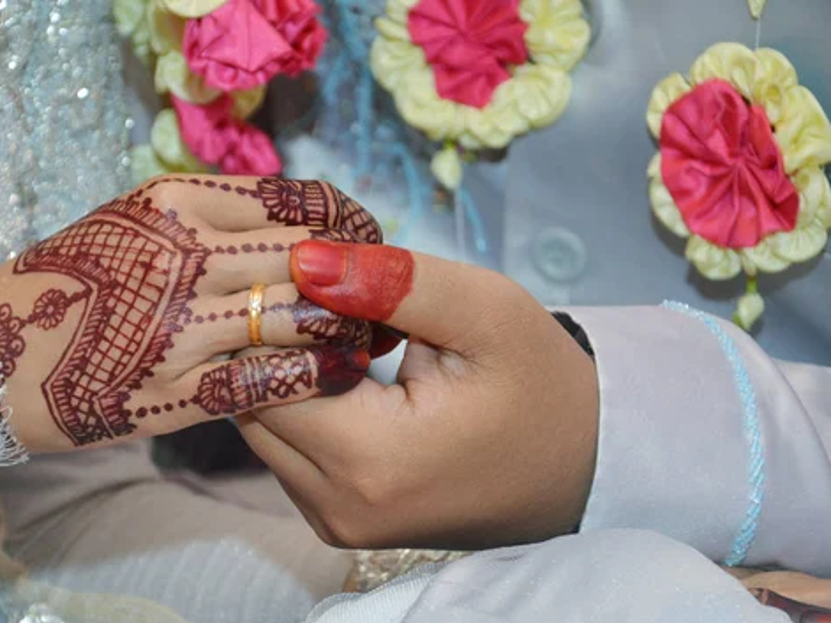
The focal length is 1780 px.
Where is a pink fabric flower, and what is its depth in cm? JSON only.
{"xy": [726, 168], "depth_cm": 64.1}
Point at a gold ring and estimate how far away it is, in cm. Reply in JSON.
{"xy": [256, 313], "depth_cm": 51.4}
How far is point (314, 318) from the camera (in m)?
0.51
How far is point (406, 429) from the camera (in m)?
0.53
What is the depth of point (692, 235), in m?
0.66
